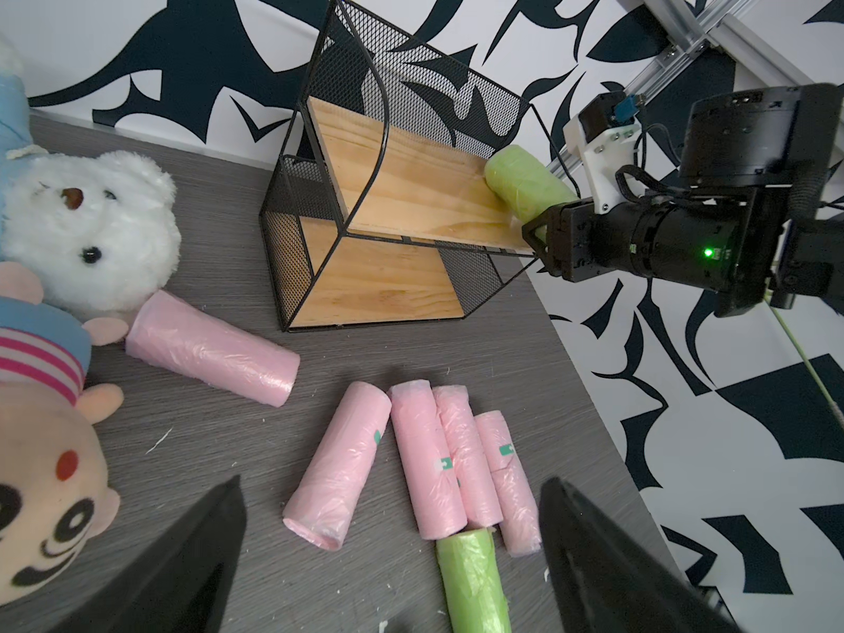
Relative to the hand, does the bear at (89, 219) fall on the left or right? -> Hmm, left.
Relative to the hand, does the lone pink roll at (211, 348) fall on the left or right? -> Hmm, left.
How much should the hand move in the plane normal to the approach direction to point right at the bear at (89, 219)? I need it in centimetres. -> Move the gripper 20.6 cm left and 2.7 cm up.
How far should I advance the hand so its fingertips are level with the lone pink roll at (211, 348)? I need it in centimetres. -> Approximately 19.2 cm.
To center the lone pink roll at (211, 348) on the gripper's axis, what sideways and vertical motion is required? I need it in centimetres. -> Go 14.8 cm left and 8.0 cm down.
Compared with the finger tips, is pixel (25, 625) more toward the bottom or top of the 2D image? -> Pixel (25, 625) is closer to the bottom edge than the finger tips.
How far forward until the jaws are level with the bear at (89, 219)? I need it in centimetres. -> It's 18.2 cm.
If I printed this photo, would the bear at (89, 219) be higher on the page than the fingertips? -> Yes.
